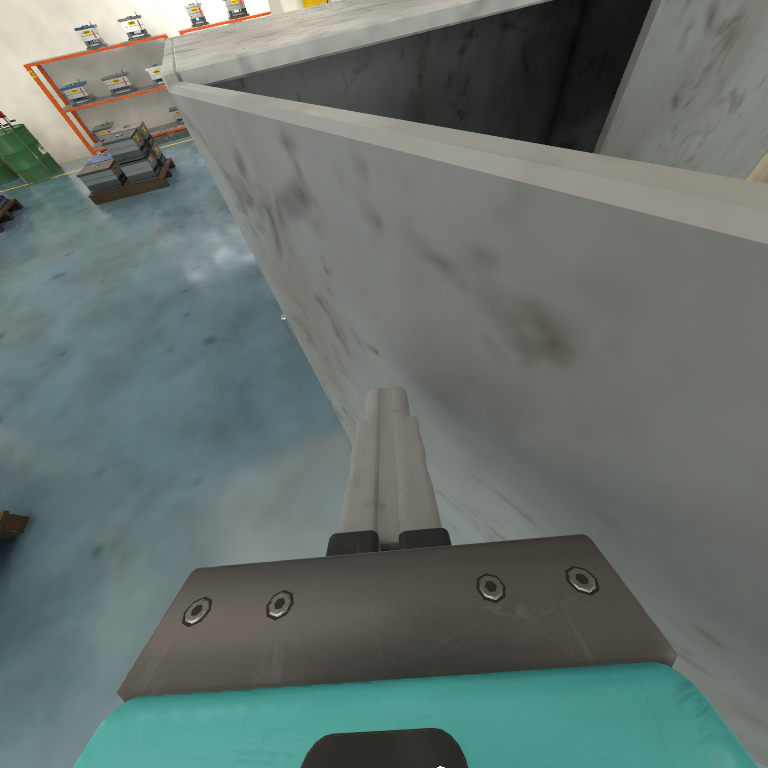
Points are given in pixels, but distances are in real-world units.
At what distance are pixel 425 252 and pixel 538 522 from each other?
16.8 centimetres

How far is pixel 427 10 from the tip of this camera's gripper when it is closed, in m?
0.346

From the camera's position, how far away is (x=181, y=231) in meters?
3.176

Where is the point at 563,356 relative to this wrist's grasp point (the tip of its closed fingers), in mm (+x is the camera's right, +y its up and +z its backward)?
(53, 18, 80)

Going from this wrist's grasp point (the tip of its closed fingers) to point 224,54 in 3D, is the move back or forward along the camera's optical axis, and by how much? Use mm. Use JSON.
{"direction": "forward", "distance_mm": 69}

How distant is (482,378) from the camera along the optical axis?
0.128m

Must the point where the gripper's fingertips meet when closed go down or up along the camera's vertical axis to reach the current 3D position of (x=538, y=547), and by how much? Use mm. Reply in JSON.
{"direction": "down", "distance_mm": 22}

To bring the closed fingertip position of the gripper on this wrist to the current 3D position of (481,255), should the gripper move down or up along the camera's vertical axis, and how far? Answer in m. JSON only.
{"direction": "up", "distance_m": 0.049}

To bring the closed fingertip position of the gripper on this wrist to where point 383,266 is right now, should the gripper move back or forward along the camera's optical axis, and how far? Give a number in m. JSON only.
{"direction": "back", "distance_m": 0.034}

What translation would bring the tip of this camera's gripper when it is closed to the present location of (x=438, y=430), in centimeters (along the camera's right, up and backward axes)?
(3.7, -2.4, -4.0)

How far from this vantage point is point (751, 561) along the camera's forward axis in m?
0.082

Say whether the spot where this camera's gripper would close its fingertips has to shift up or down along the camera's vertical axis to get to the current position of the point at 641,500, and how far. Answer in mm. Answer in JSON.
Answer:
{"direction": "down", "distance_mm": 31}

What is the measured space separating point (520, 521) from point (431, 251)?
18.3cm

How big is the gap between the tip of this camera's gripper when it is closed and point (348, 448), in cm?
136.5

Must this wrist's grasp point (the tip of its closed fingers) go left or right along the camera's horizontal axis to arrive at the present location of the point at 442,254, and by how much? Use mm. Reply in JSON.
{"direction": "right", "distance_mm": 18}

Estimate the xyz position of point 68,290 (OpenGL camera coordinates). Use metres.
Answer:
(-2.991, 0.886, -2.733)

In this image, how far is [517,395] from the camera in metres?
0.117

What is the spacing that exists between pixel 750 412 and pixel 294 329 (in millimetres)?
393

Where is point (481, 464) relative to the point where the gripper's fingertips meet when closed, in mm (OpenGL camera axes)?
(61, -43, -18)

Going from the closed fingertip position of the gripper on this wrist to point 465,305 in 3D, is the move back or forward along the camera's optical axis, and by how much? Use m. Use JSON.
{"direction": "back", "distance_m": 0.060}
